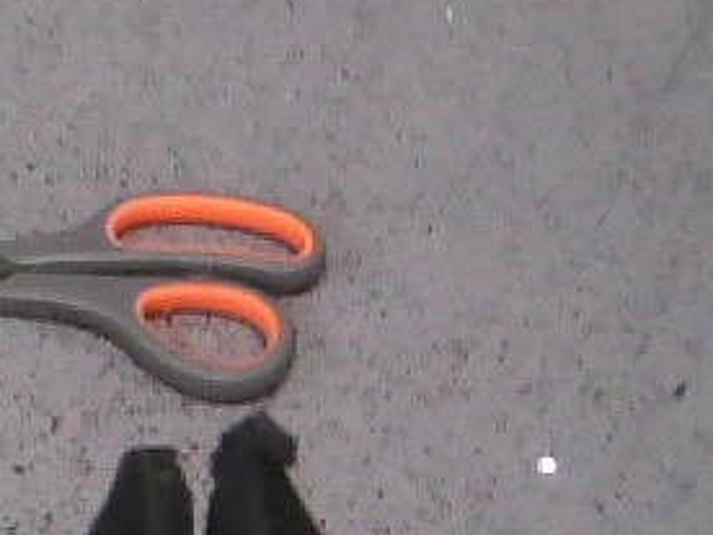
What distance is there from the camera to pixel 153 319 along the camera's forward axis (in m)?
0.384

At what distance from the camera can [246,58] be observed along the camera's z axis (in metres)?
0.473

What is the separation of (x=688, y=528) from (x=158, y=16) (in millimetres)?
260

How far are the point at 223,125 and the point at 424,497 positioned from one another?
157 mm

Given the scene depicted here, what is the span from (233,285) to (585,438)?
0.362ft

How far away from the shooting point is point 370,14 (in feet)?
1.658

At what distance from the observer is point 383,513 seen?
35.3 cm

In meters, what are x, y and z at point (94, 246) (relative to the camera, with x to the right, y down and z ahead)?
(-0.080, -0.006, 0.383)

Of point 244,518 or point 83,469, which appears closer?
point 244,518

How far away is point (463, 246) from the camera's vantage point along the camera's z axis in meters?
0.427

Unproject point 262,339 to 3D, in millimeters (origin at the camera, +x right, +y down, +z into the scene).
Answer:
(-28, 22, 386)

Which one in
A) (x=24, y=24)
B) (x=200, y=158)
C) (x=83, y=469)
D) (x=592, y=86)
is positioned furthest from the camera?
(x=592, y=86)

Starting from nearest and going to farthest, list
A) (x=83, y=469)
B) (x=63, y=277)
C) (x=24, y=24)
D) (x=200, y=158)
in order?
(x=83, y=469) < (x=63, y=277) < (x=200, y=158) < (x=24, y=24)

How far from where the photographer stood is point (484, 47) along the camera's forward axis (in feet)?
1.648

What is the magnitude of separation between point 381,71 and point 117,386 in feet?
0.583

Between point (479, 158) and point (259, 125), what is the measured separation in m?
0.078

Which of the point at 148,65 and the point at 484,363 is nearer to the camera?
the point at 484,363

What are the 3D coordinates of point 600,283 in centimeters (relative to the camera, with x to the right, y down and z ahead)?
(7.8, 0.4, 42.6)

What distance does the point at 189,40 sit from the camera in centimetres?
47.4

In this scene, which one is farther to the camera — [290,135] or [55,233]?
[290,135]

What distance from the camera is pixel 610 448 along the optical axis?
382mm

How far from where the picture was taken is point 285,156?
441 mm

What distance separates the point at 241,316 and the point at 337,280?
0.039 metres
